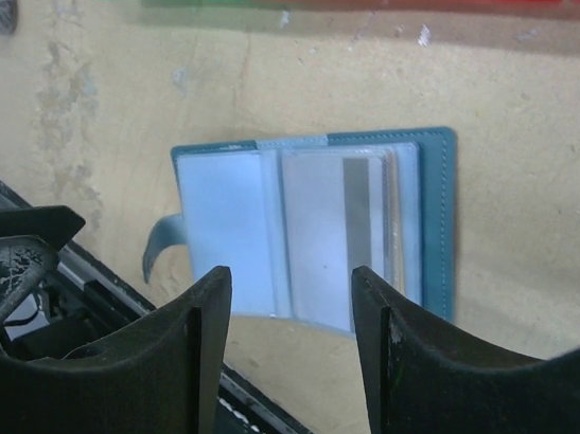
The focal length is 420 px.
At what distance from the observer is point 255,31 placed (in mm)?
214

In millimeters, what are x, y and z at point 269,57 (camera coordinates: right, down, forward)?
(-10, -80, 212)

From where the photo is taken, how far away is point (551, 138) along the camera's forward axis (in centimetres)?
14.6

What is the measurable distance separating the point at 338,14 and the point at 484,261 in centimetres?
12.4

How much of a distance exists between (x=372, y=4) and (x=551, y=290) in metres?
0.135

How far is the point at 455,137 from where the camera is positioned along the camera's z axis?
0.166 metres

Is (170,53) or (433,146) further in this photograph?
(170,53)

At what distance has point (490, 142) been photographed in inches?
6.26

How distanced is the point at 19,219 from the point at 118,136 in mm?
142

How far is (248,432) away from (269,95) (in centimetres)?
22.9

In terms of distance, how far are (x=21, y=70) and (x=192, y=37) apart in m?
0.234

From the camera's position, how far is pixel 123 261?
0.347m

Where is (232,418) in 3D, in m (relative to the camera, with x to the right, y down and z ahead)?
(-0.042, 0.147, 0.297)

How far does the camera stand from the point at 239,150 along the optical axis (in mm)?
219

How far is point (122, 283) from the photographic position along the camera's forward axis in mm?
360

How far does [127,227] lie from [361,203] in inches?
8.51

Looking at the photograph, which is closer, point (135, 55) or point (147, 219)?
point (135, 55)

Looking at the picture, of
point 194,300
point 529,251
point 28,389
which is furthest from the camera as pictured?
point 529,251

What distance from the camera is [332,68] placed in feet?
0.632

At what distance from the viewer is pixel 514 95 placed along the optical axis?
0.151 m

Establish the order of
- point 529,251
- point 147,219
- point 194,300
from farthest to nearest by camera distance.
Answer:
point 147,219
point 529,251
point 194,300

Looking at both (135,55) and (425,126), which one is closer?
(425,126)

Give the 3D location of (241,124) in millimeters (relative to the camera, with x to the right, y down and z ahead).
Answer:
(-27, -51, 234)
